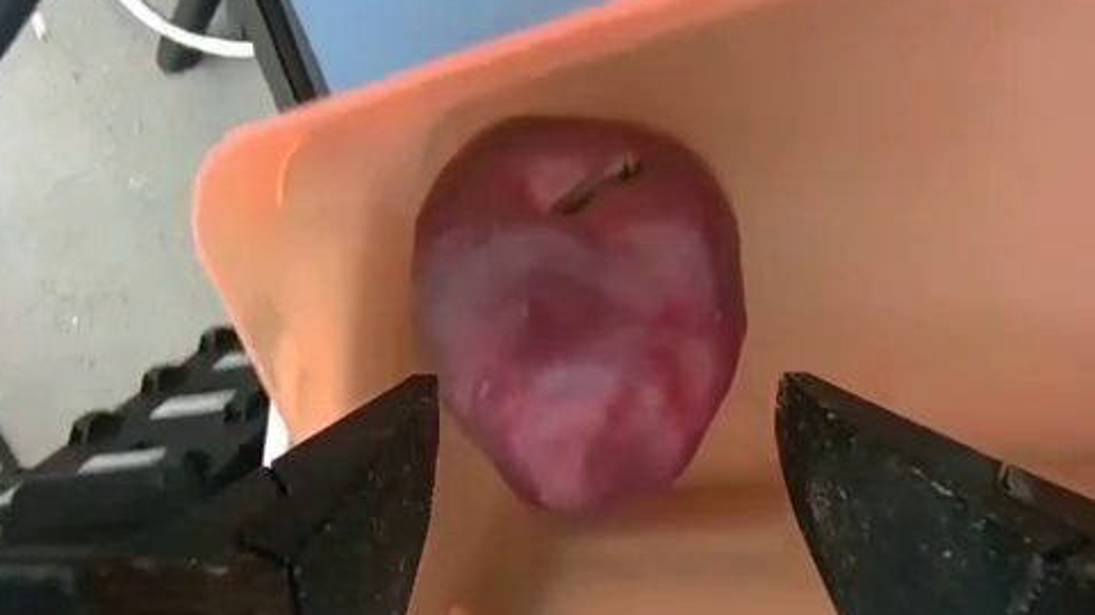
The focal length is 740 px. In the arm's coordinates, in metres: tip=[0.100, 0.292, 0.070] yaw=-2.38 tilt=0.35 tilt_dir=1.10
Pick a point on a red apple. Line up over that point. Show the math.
Red apple: pixel (577, 320)
Spot straight below the gripper: (647, 299)
Offset right in the picture ≈ -0.012 m
Offset up in the picture ≈ -0.004 m
Picture right, in the arm's axes = (cos(yaw), sin(yaw)) = (cos(-2.38), sin(-2.38)) = (-0.724, -0.690)
Picture up, in the arm's axes = (-sin(yaw), cos(yaw)) = (0.690, -0.724)
Move = offset right · picture right + offset up · picture up = -0.012 · (-0.724, -0.690) + (-0.004) · (0.690, -0.724) = (0.006, 0.011) m
Goal = tip + move = (0.100, 0.292) + (0.006, 0.011) = (0.106, 0.303) m
Distance to move = √(0.006² + 0.011²) = 0.013 m
Lined up to begin with (within 0.02 m)? 0.013 < 0.02, so yes
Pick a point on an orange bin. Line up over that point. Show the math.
Orange bin: pixel (941, 160)
Spot straight below the gripper: (647, 299)
Offset right in the picture ≈ 0.050 m
Offset up in the picture ≈ 0.019 m
Picture right, in the arm's axes = (cos(yaw), sin(yaw)) = (cos(-2.38), sin(-2.38)) = (-0.724, -0.690)
Picture up, in the arm's axes = (-sin(yaw), cos(yaw)) = (0.690, -0.724)
Move = offset right · picture right + offset up · picture up = 0.050 · (-0.724, -0.690) + 0.019 · (0.690, -0.724) = (-0.023, -0.048) m
Goal = tip + move = (0.100, 0.292) + (-0.023, -0.048) = (0.077, 0.244) m
Distance to move = √((-0.023)² + (-0.048)²) = 0.053 m
Lined up to begin with (within 0.02 m)? 0.053 ≥ 0.02, so no
